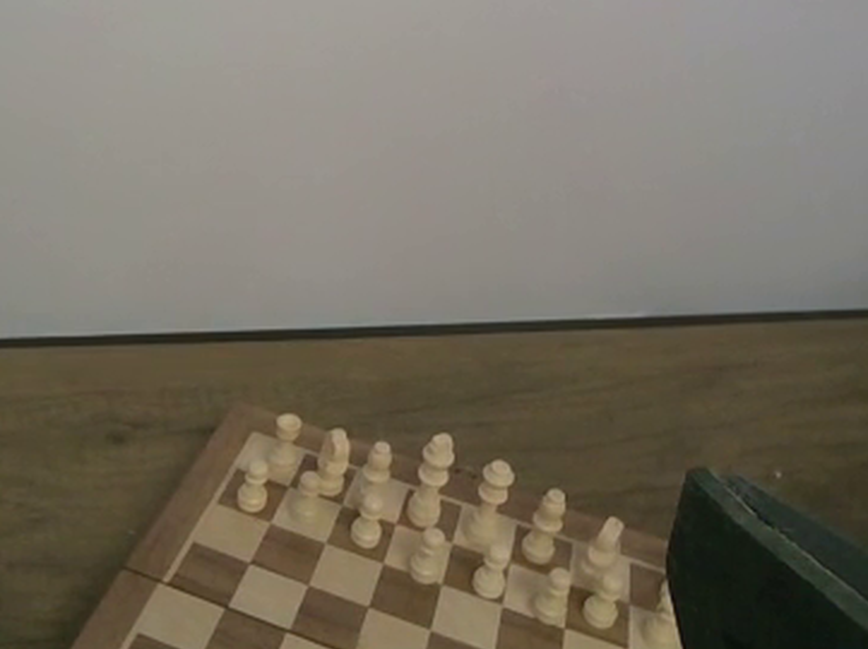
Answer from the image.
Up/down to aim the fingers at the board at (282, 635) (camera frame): Down
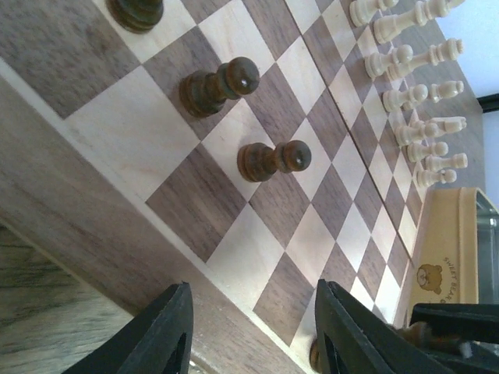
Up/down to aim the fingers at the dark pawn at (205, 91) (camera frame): Up
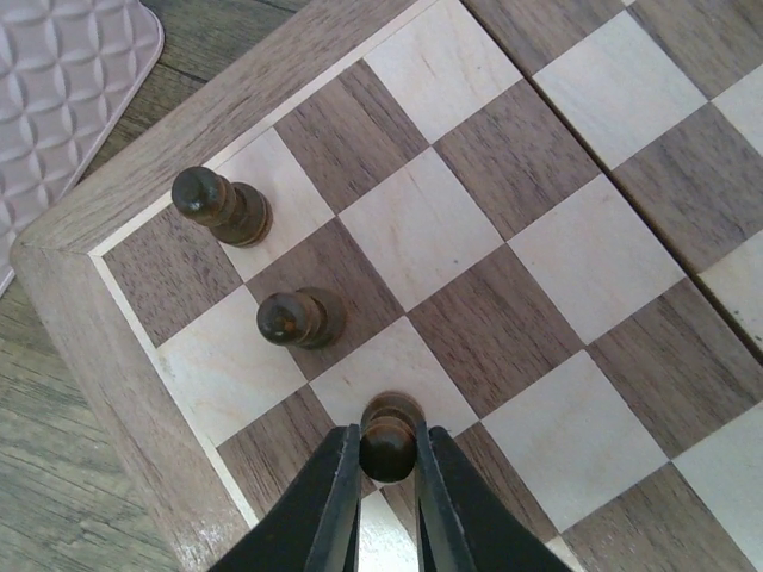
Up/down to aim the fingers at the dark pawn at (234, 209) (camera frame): Up
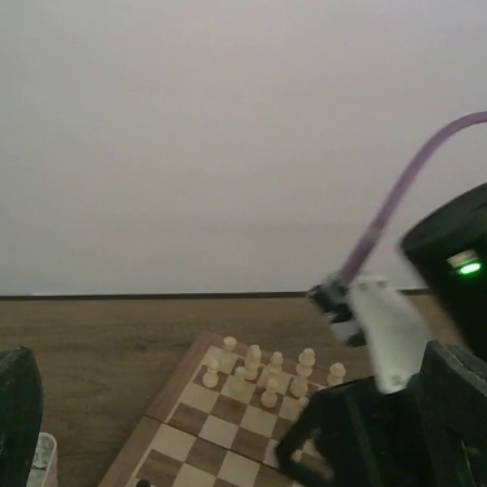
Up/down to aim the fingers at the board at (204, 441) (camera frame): Down
